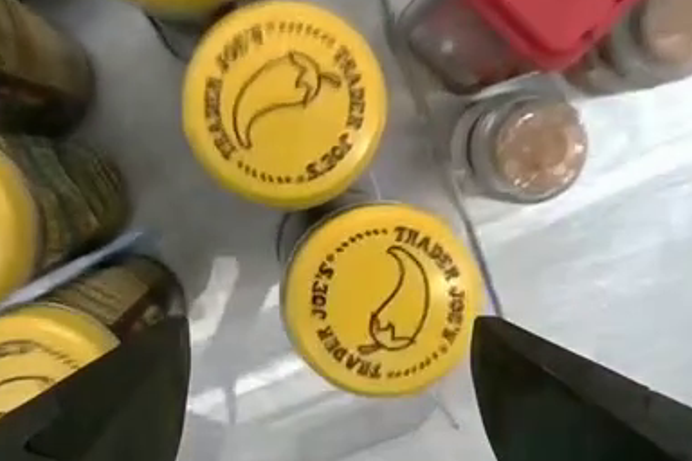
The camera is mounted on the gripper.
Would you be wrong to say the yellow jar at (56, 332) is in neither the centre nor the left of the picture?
Yes
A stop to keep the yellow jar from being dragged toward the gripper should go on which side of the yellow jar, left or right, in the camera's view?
Right
